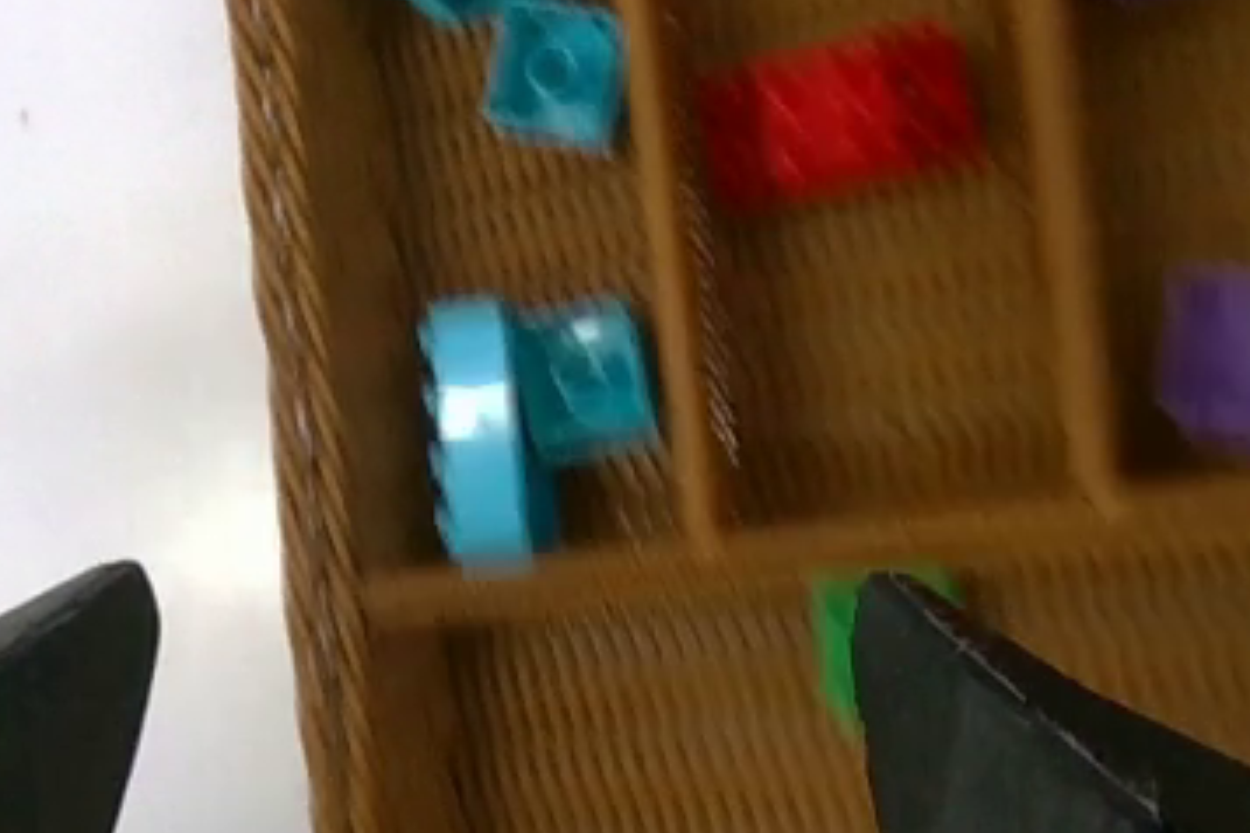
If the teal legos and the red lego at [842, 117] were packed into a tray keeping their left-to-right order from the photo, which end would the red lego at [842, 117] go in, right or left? right
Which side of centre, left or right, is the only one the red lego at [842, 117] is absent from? left
